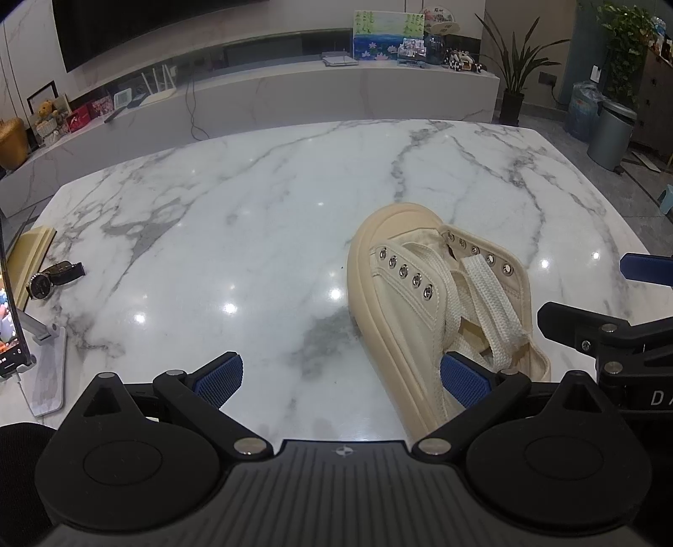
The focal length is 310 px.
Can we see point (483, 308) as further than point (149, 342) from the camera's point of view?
No

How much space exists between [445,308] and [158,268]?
12.19 inches

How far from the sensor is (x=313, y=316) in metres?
0.279

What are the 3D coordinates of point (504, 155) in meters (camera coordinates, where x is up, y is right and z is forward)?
(0.221, 0.289, 0.474)

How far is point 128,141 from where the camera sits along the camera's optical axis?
1247 millimetres

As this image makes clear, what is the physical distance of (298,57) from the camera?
137.1 centimetres

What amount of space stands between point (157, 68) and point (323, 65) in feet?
2.914

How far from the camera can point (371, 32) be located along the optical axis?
1.243 m

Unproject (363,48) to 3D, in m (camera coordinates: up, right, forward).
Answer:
(1.202, 0.111, 1.305)

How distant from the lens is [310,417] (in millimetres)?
221

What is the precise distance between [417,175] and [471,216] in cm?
10.6

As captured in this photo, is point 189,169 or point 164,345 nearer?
point 164,345

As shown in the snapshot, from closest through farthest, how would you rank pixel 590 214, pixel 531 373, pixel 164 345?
pixel 531 373
pixel 164 345
pixel 590 214

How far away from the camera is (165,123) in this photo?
4.075 feet

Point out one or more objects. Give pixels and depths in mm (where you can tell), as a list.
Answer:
- stand (49, 372)
- yellow board (32, 256)
- white marble table (252, 218): 368 mm
- cream canvas shoe (400, 290): 215 mm
- wristwatch (54, 280)

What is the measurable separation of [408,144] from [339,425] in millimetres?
441

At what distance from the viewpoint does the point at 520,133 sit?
55.1 centimetres

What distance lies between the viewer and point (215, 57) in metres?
1.241
